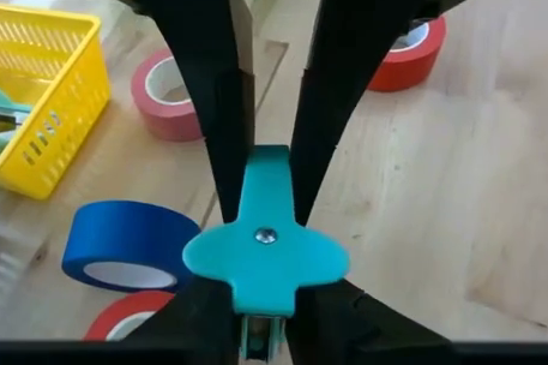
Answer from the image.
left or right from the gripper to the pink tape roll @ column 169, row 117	left
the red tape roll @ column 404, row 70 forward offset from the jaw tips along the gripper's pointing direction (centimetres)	14
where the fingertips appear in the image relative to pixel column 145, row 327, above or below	above
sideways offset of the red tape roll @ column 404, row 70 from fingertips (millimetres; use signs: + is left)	-95
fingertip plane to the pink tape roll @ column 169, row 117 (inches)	5
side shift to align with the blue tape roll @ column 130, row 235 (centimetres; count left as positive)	5
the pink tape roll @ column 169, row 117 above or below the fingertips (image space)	above
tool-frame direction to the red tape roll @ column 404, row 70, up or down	up
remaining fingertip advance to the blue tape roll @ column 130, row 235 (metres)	0.04
